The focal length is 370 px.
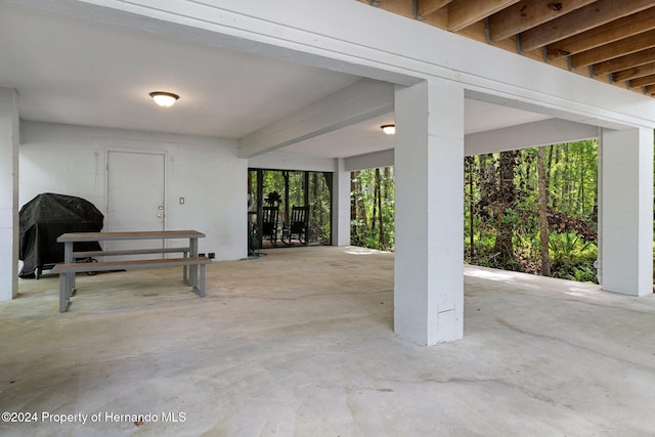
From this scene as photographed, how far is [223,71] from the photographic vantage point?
3801 millimetres

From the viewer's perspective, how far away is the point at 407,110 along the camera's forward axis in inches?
120

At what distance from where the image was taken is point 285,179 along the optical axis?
9891 mm

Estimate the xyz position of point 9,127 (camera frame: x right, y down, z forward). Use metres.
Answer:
(-3.74, -1.07, 4.32)

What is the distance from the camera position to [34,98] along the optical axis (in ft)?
15.6

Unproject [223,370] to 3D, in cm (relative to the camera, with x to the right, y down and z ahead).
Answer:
(-68, 100, 241)

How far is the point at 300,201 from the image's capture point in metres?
10.2

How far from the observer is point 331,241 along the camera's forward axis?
1066 centimetres

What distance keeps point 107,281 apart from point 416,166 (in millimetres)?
4754

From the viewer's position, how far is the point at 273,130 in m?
6.19

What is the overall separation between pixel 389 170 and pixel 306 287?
8.21 metres

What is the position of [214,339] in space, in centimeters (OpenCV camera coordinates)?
(-93, 99, 301)

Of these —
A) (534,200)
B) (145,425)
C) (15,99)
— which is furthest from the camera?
(534,200)

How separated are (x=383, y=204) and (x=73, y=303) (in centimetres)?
933

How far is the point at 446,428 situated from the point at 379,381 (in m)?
0.55

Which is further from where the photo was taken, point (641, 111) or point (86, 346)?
point (641, 111)

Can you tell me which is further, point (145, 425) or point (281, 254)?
point (281, 254)

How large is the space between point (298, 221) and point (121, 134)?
192 inches

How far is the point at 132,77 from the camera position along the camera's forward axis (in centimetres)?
399

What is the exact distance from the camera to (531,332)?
3219 mm

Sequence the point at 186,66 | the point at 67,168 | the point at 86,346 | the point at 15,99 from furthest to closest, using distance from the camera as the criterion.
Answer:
1. the point at 67,168
2. the point at 15,99
3. the point at 186,66
4. the point at 86,346

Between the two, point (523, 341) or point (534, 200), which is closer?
point (523, 341)

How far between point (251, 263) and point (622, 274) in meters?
5.86
